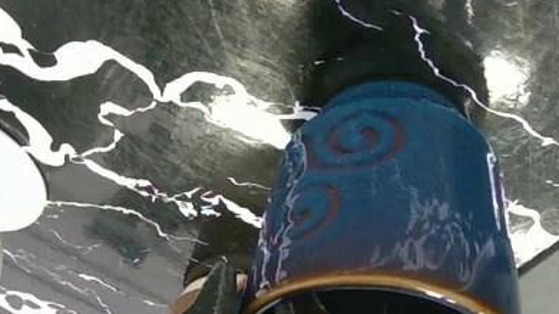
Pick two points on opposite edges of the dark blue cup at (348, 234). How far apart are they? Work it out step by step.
Physical size ≈ 6.0 cm
Endpoints: (258, 241), (505, 223)
Apparent size = √((505 − 258)² + (241 − 223)²) = 248 px
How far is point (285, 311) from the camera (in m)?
0.110
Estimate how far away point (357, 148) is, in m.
0.142
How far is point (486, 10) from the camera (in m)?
0.145
